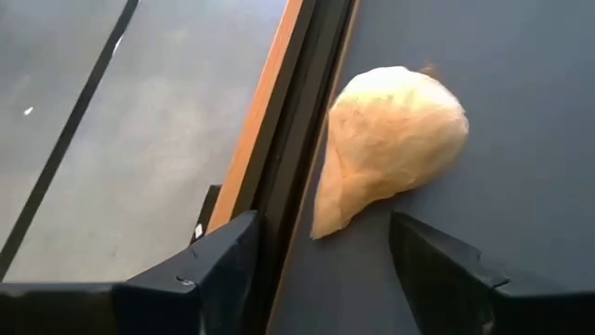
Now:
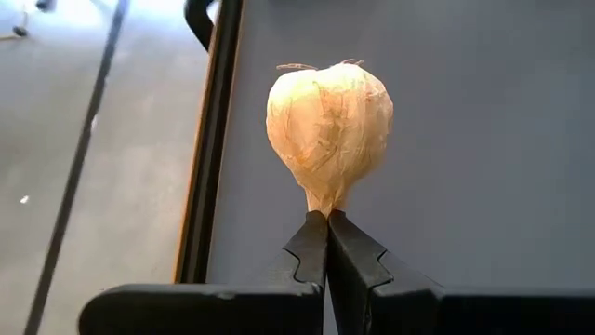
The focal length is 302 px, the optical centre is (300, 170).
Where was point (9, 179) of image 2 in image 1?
[16, 87]
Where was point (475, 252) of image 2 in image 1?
out of view
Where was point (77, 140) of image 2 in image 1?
[95, 59]
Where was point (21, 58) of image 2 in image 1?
out of view
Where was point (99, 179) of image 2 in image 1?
[111, 106]
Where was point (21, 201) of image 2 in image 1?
[25, 112]
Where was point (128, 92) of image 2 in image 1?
[160, 19]
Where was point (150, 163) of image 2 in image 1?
[169, 100]
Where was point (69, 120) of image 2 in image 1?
[90, 37]
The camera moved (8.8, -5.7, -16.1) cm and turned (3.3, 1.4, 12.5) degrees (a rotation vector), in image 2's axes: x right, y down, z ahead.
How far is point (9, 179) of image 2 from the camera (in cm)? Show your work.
Same point in image 1: (16, 87)
Lens distortion: small
Without the rotation = (16, 87) rotated by (-3.3, -1.4, -12.5) degrees = (-5, 168)
Parallax in x = -5 − 9 = -14 px
Pixels from centre = -5 − 300 = -305 px
Depth = (focal length × move right − pixels from centre × move ahead) / parallax = (302 × 8.8 − (-305) × (-16.1)) / (-14) = (2657.6 − 4910.5) / (-14) = -2252.9 / (-14) = 160.9 cm
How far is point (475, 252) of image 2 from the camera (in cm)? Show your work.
Same point in image 1: out of view, so can't triangulate
Estimated depth ≈ 23.1 cm
